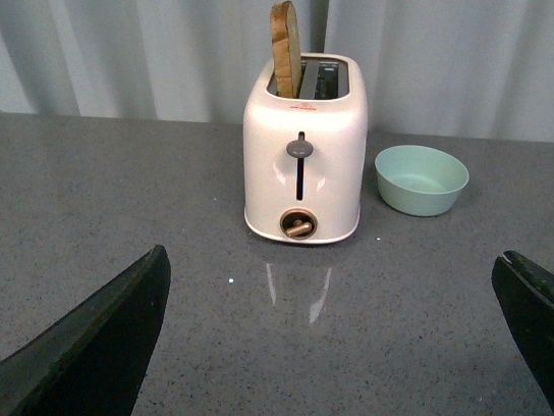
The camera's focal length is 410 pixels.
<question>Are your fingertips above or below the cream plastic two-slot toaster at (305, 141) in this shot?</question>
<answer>below</answer>
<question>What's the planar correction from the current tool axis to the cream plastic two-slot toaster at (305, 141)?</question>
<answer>right: 0.3 cm, down: 8.7 cm</answer>
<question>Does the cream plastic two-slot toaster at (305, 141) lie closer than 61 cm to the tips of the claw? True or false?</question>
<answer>true</answer>
